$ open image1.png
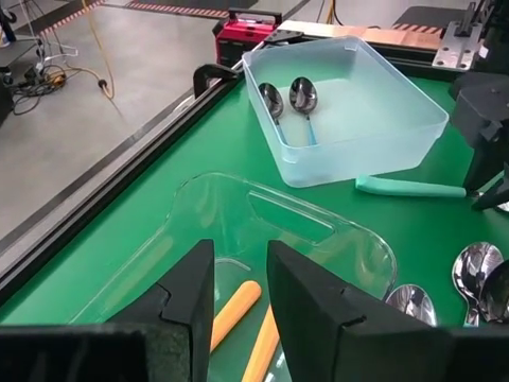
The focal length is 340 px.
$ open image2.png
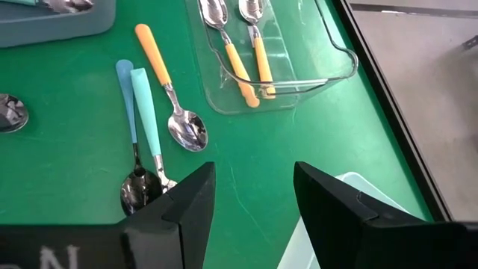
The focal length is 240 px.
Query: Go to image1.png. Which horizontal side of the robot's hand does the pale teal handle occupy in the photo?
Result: right
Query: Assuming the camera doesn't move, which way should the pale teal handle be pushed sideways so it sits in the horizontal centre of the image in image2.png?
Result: right
